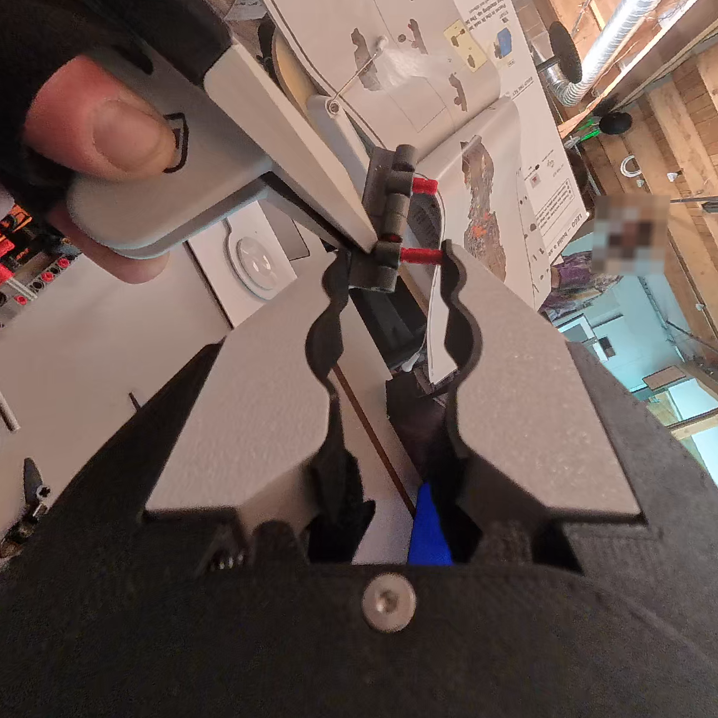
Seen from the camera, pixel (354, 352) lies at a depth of 0.645 m.
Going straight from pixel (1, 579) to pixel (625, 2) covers 4.571 m.
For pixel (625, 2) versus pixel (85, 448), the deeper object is pixel (625, 2).
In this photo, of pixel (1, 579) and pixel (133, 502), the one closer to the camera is pixel (133, 502).
